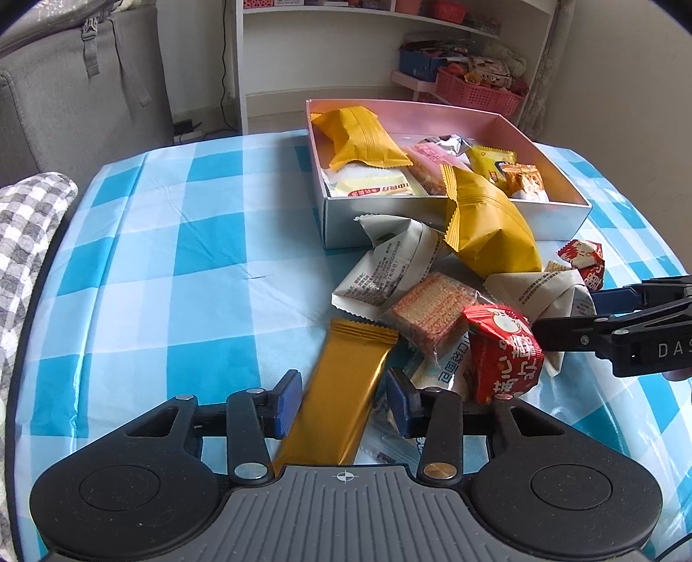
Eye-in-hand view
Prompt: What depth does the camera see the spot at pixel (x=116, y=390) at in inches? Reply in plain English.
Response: The spot at pixel (x=116, y=390) sits about 5.9 inches away.

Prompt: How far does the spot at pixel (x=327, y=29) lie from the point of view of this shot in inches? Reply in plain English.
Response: Looks like 34.1 inches.

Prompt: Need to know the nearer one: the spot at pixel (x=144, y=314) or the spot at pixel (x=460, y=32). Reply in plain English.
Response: That would be the spot at pixel (x=144, y=314).

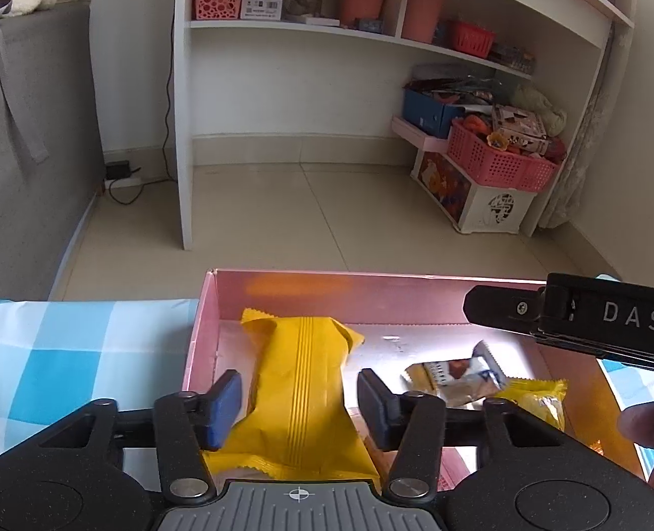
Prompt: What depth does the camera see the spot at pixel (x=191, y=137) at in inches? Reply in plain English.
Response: The spot at pixel (x=191, y=137) sits about 36.1 inches away.

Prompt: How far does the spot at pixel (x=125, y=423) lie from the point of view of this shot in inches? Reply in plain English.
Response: Looks like 3.0 inches.

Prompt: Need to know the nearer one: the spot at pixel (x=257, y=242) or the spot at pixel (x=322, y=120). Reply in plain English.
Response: That would be the spot at pixel (x=257, y=242).

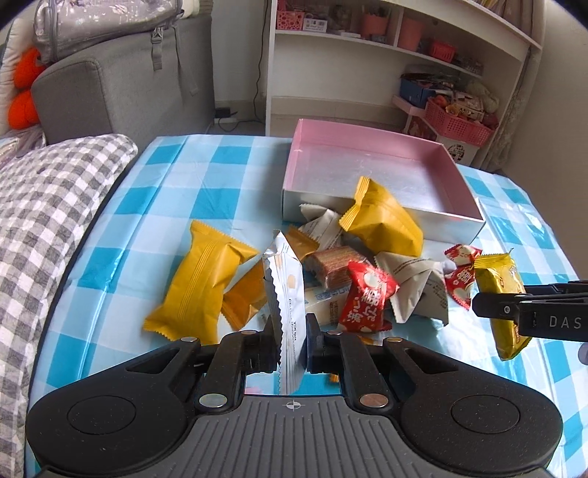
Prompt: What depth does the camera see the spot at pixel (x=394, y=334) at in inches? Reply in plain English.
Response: The spot at pixel (x=394, y=334) sits about 9.4 inches away.

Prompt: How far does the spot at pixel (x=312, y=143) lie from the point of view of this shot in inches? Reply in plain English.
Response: Looks like 17.0 inches.

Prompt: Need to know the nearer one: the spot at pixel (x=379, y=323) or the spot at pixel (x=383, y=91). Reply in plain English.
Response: That would be the spot at pixel (x=379, y=323).

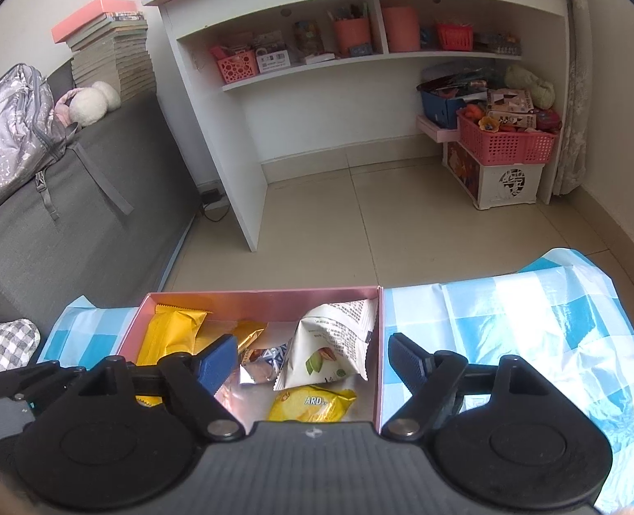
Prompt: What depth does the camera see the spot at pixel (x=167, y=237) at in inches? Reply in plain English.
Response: The spot at pixel (x=167, y=237) sits about 33.6 inches away.

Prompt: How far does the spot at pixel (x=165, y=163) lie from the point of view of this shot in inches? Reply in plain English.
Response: Looks like 34.2 inches.

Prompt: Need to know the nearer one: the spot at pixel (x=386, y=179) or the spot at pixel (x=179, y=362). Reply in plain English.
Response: That would be the spot at pixel (x=179, y=362).

